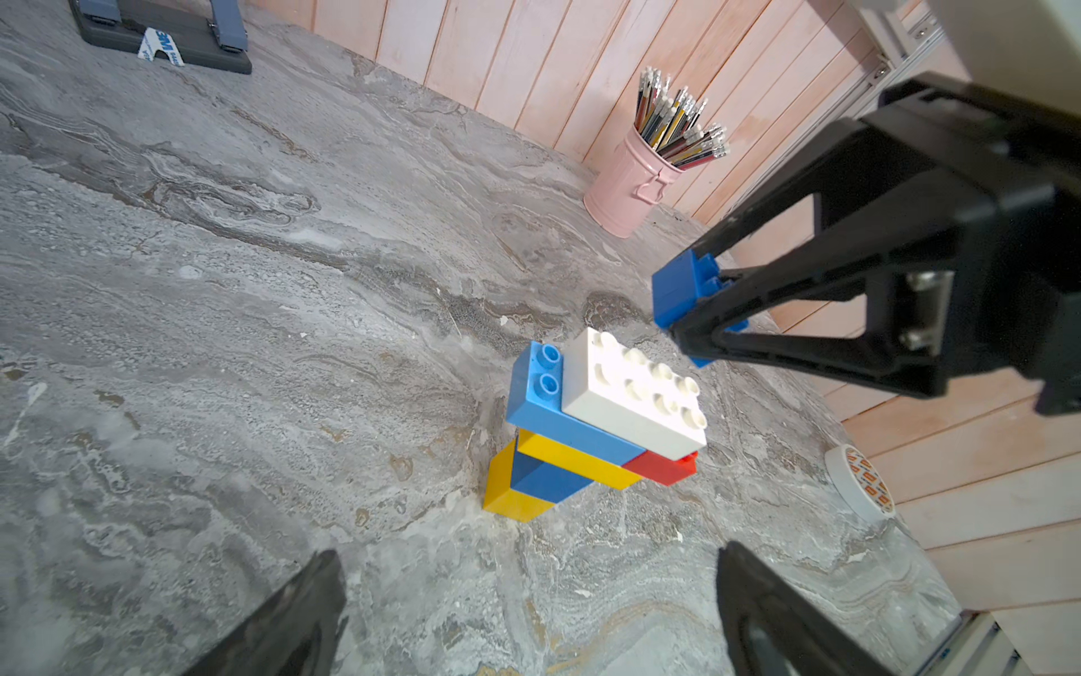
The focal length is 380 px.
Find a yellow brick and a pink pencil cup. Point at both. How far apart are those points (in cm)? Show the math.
Yellow brick: at (535, 444), depth ≈ 16.5 cm
Pink pencil cup: at (632, 184), depth ≈ 49.7 cm
Offset in the image plane ≈ 27.1 cm
Depth offset = 49.7 − 16.5 = 33.2 cm
Total distance = √(offset in the image plane² + depth offset²) = √(27.1² + 33.2²) = 42.9 cm
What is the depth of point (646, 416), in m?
0.142
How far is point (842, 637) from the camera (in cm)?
6.4
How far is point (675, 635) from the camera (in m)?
0.254
